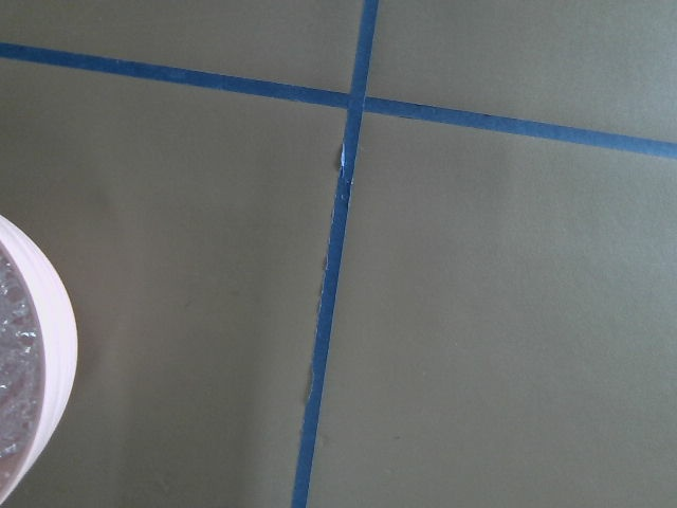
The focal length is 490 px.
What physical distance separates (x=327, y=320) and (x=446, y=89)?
0.579ft

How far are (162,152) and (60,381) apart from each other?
0.510 ft

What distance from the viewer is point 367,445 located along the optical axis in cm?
33.3

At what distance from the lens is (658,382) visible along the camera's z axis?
337mm

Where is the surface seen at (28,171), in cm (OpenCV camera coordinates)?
(-20.9, -5.4, 32.7)

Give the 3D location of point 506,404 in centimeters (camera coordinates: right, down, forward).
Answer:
(11.4, 10.4, 33.5)

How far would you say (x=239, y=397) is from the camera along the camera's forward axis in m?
0.33

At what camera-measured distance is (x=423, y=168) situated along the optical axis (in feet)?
1.09

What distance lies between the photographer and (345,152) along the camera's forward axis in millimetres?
331

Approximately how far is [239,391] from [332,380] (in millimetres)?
63

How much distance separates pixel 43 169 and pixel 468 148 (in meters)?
0.29

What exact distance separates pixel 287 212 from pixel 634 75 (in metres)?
0.26

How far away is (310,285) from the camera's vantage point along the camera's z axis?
33.2 centimetres

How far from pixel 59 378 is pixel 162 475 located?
11.8 centimetres

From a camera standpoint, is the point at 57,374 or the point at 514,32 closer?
the point at 57,374

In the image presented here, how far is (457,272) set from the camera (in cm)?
33.4

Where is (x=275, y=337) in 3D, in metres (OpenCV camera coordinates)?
(-0.044, 0.057, 0.332)

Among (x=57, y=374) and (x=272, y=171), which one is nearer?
(x=57, y=374)

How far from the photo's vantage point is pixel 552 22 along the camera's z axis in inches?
13.12

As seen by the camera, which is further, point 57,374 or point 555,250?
point 555,250

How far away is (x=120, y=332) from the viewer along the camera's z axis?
12.96 inches
